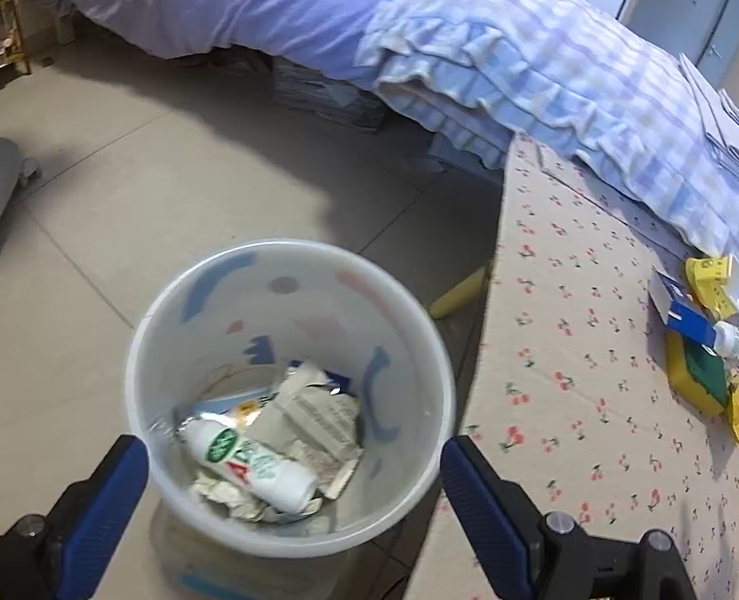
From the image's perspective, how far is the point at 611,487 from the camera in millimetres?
217

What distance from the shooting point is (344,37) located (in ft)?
1.754

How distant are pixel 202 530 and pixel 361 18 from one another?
0.649m

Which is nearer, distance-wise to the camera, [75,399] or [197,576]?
[197,576]

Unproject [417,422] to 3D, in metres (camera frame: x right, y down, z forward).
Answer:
(0.032, 0.076, 0.244)

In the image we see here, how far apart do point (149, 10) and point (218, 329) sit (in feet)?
2.860

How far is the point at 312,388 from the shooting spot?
30.2 centimetres

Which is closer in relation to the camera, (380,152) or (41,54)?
(380,152)

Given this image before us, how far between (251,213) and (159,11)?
56.5 centimetres

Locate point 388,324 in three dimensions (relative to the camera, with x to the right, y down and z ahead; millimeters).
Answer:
(13, 16, 273)

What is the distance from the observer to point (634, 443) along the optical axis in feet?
0.795

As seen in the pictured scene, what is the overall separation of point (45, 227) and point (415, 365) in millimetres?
690

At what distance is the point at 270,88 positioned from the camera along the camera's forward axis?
931mm

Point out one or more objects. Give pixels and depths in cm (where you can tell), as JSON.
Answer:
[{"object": "clear plastic box", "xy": [244, 571]}, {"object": "cherry-print table", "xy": [586, 420], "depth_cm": 24.0}, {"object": "white bottle", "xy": [254, 462], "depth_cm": 26.0}, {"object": "white trash bin", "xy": [432, 380], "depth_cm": 23.9}, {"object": "blue checked quilt", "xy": [540, 71], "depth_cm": 39.1}]

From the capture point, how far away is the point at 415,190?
817 millimetres

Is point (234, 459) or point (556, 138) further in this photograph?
point (556, 138)

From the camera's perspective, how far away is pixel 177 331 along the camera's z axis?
23.1 centimetres

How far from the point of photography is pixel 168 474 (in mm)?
161
